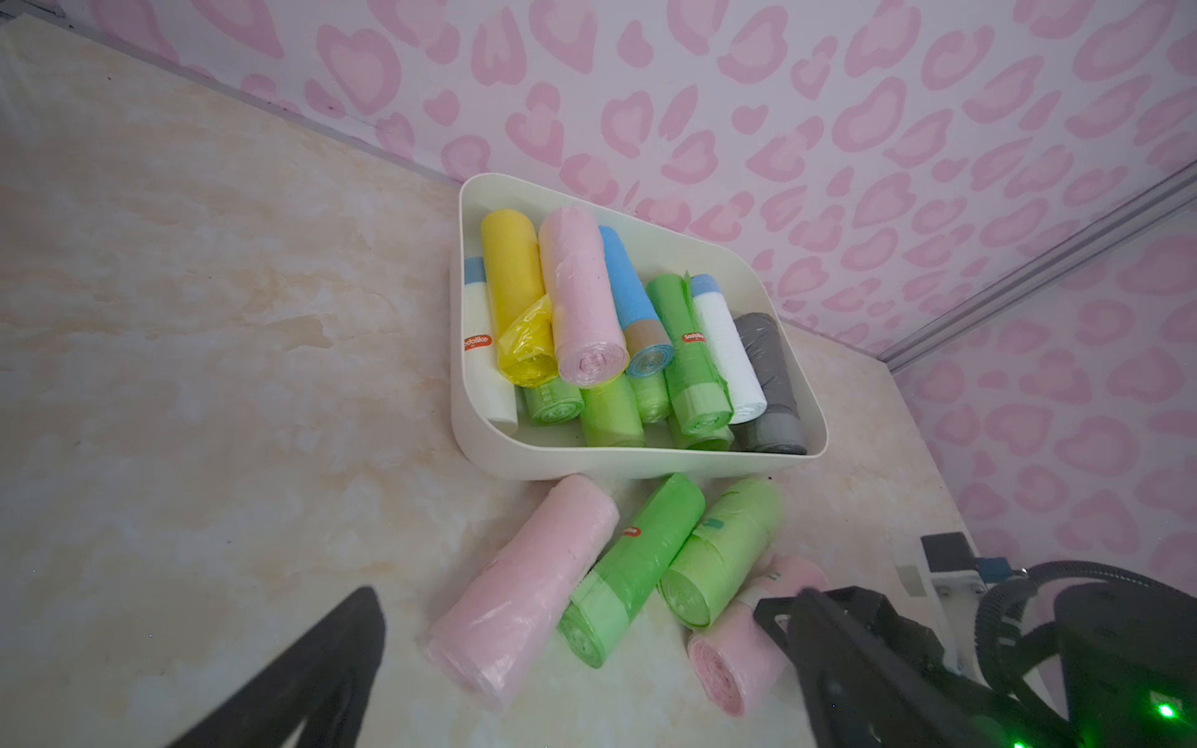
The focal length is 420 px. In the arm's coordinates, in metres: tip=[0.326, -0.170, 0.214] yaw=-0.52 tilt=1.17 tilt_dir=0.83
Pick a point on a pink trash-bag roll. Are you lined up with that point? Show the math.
Pink trash-bag roll: pixel (488, 640)
Where the gripper would land if lowered straight down: (424, 670)
Error right in the picture ≈ 0.023 m
Error up in the picture ≈ 0.012 m
Picture right, in the arm's axes = (cos(yaw), sin(yaw)) = (cos(-0.52), sin(-0.52)) = (0.868, -0.497)
Picture up, in the arm's axes = (-sin(yaw), cos(yaw)) = (0.497, 0.868)
Move = error right · picture right + error up · picture up = 0.023 · (0.868, -0.497) + 0.012 · (0.497, 0.868) = (0.026, -0.001) m
Goal = tip + move = (0.326, -0.170) + (0.026, -0.001) = (0.352, -0.171) m
Length of the move = √(0.026² + (-0.001)²) = 0.026 m
Lined up (within 0.02 m)? 0.026 ≥ 0.02, so no
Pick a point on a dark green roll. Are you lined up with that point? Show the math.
Dark green roll: pixel (696, 385)
Where the gripper would land if lowered straight down: (424, 670)
Error right in the picture ≈ 0.165 m
Error up in the picture ≈ 0.188 m
Picture right, in the arm's axes = (cos(yaw), sin(yaw)) = (cos(-0.52), sin(-0.52)) = (0.868, -0.497)
Picture up, in the arm's axes = (-sin(yaw), cos(yaw)) = (0.497, 0.868)
Move = error right · picture right + error up · picture up = 0.165 · (0.868, -0.497) + 0.188 · (0.497, 0.868) = (0.237, 0.081) m
Goal = tip + move = (0.326, -0.170) + (0.237, 0.081) = (0.563, -0.089) m
Length of the move = √(0.237² + 0.081²) = 0.250 m
Lined up (within 0.02 m)? 0.250 ≥ 0.02, so no
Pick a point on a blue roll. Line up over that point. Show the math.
Blue roll: pixel (646, 336)
Where the gripper would land if lowered straight down: (424, 670)
Error right in the picture ≈ 0.114 m
Error up in the picture ≈ 0.215 m
Picture right, in the arm's axes = (cos(yaw), sin(yaw)) = (cos(-0.52), sin(-0.52)) = (0.868, -0.497)
Picture up, in the arm's axes = (-sin(yaw), cos(yaw)) = (0.497, 0.868)
Move = error right · picture right + error up · picture up = 0.114 · (0.868, -0.497) + 0.215 · (0.497, 0.868) = (0.206, 0.130) m
Goal = tip + move = (0.326, -0.170) + (0.206, 0.130) = (0.532, -0.040) m
Length of the move = √(0.206² + 0.130²) = 0.244 m
Lined up already (within 0.02 m)? 0.244 ≥ 0.02, so no
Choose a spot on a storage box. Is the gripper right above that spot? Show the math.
Storage box: pixel (542, 453)
Where the gripper would land if lowered straight down: (424, 670)
Error right in the picture ≈ 0.036 m
Error up in the picture ≈ 0.105 m
Picture right, in the arm's axes = (cos(yaw), sin(yaw)) = (cos(-0.52), sin(-0.52)) = (0.868, -0.497)
Picture up, in the arm's axes = (-sin(yaw), cos(yaw)) = (0.497, 0.868)
Move = error right · picture right + error up · picture up = 0.036 · (0.868, -0.497) + 0.105 · (0.497, 0.868) = (0.083, 0.073) m
Goal = tip + move = (0.326, -0.170) + (0.083, 0.073) = (0.409, -0.097) m
Length of the move = √(0.083² + 0.073²) = 0.111 m
Lined up (within 0.02 m)? 0.111 ≥ 0.02, so no
